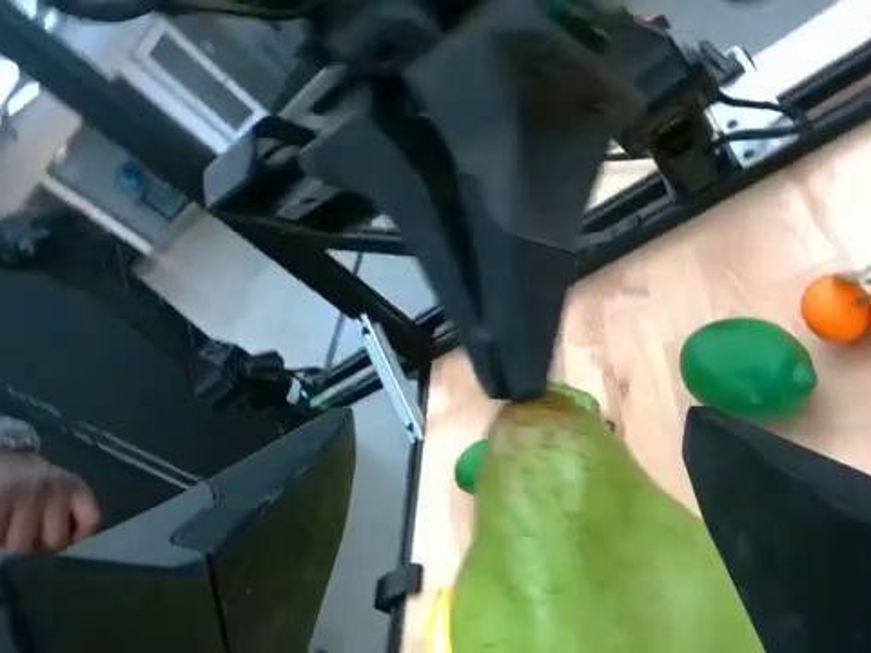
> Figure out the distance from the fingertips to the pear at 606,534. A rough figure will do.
roughly 34 mm
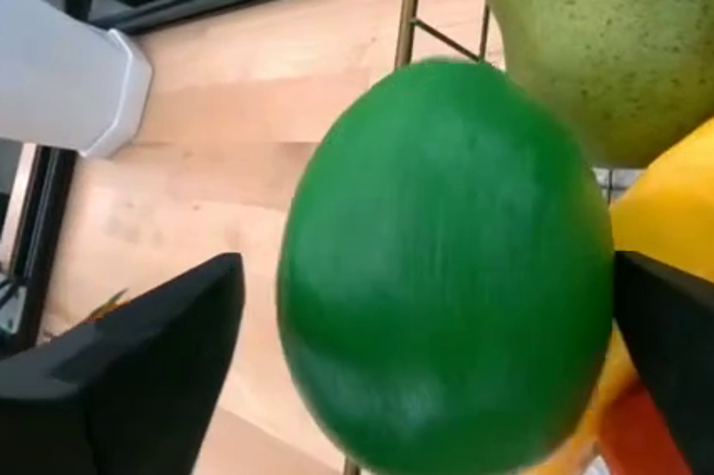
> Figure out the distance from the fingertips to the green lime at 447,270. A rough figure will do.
roughly 26 mm
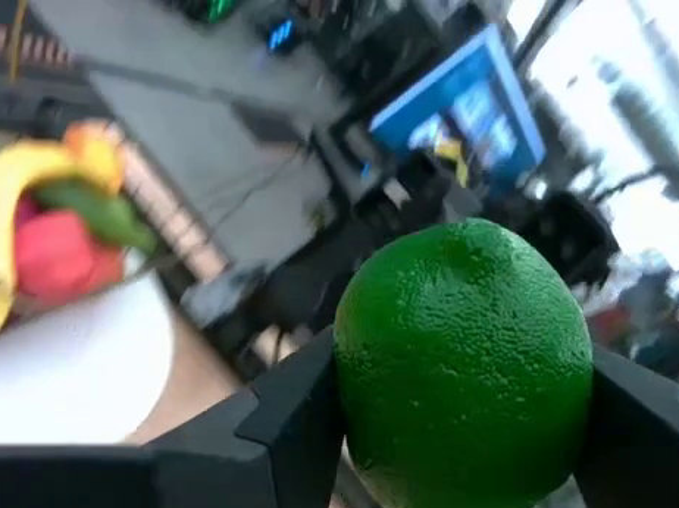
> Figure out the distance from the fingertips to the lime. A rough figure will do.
roughly 32 mm
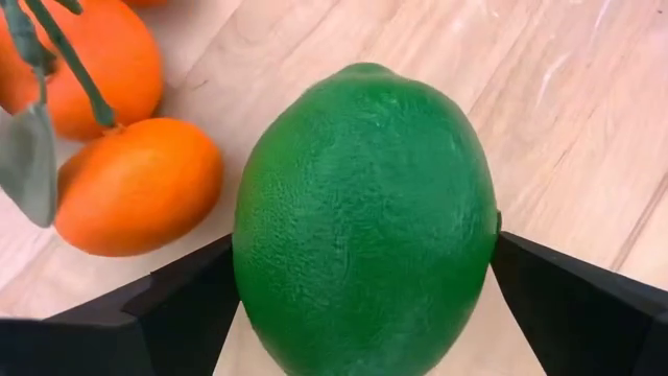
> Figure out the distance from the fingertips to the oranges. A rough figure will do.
roughly 70 mm
